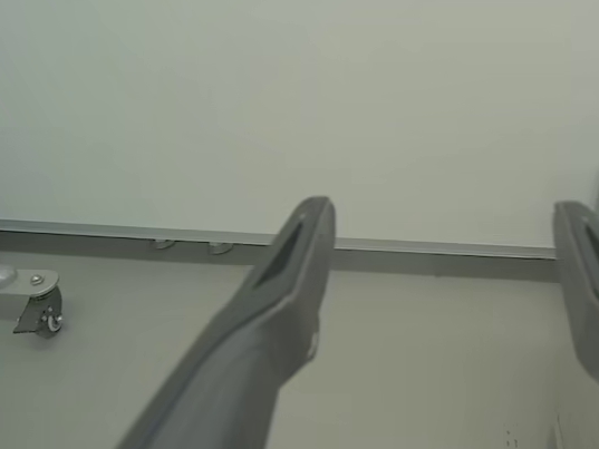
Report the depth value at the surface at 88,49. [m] 0.710 m
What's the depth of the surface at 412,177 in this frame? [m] 0.706 m
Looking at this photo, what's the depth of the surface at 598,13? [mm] 527 mm
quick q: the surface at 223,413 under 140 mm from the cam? yes
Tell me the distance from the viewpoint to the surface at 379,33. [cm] 60.5 cm
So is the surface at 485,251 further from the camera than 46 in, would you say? no
